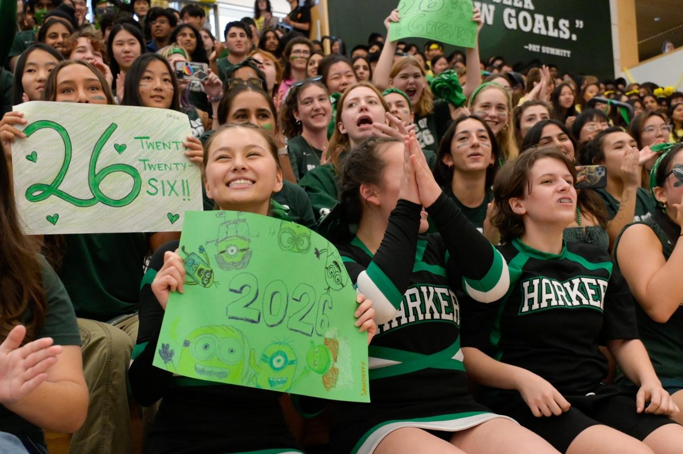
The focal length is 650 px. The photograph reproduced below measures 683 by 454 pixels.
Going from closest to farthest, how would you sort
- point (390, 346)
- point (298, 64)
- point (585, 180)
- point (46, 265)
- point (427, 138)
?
point (46, 265) → point (390, 346) → point (585, 180) → point (427, 138) → point (298, 64)

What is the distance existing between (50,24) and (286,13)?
7239mm

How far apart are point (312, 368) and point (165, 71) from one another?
7.26 feet

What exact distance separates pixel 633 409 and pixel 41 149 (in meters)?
1.94

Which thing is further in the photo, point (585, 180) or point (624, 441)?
point (585, 180)

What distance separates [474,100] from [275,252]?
9.58 feet

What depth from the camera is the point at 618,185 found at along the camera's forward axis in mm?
3635

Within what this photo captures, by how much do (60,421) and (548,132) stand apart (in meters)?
2.87

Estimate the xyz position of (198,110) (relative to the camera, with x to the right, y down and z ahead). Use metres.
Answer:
(-0.90, -0.73, 4.09)

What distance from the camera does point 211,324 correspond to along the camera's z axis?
1.43 m

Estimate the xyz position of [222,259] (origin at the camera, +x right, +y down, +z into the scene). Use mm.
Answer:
(-272, 73, 1491)

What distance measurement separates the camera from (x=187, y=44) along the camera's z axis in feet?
17.8

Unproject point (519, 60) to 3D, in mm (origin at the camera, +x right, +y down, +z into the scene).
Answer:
(2949, -2760, 10828)

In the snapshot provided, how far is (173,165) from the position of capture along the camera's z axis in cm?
215

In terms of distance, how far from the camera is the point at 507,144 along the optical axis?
3992 millimetres

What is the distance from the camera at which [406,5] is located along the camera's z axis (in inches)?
168

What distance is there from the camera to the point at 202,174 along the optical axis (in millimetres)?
2217

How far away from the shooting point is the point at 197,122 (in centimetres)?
374

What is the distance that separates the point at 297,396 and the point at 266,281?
0.52 metres

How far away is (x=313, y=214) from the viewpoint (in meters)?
2.75

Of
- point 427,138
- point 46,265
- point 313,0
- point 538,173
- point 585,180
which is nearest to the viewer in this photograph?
point 46,265

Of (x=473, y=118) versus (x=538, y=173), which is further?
(x=473, y=118)

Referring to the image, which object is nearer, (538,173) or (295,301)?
(295,301)
